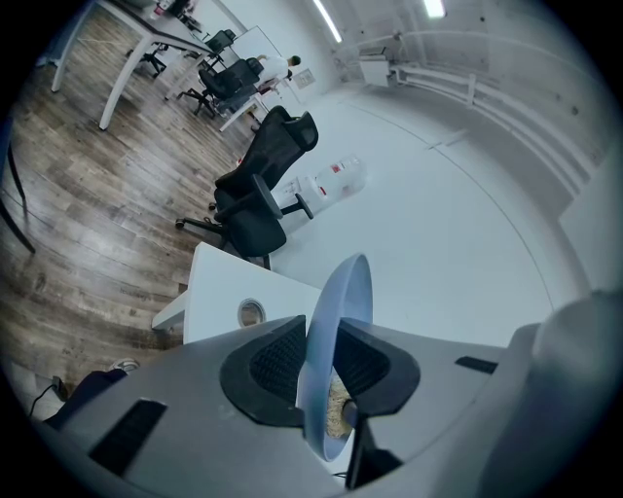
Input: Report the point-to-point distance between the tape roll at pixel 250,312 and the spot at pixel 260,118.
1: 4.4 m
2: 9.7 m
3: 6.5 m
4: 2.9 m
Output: 1: 4.4 m
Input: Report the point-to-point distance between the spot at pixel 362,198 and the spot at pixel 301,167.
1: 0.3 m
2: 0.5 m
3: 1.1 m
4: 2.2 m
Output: 3: 1.1 m
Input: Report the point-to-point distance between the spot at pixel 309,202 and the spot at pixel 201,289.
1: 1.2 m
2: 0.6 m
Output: 1: 1.2 m
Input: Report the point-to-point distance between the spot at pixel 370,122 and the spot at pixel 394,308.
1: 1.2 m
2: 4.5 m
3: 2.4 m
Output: 3: 2.4 m
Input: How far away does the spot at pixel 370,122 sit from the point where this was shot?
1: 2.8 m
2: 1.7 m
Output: 2: 1.7 m
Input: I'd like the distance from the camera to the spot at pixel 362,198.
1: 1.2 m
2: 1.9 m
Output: 1: 1.2 m
